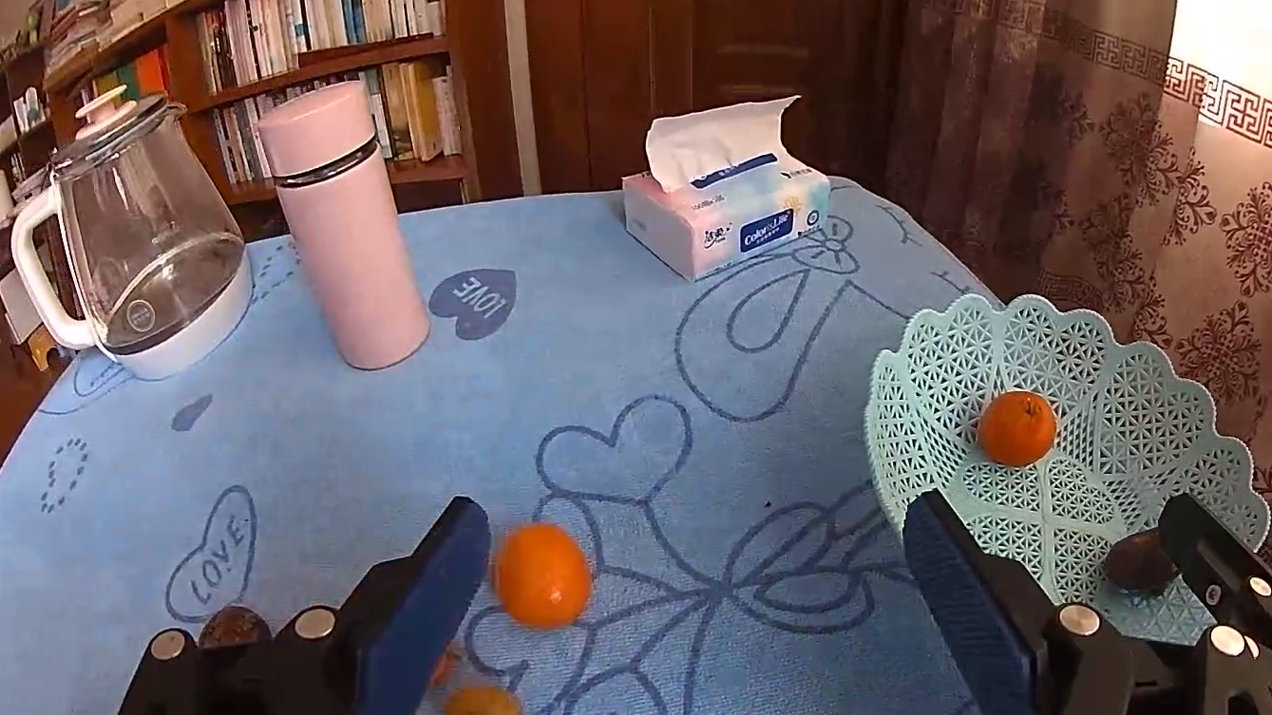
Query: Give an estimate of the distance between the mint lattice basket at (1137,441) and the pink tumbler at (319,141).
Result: 45.1 cm
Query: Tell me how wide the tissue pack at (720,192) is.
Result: 12.9 cm
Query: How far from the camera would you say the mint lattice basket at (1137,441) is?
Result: 24.8 cm
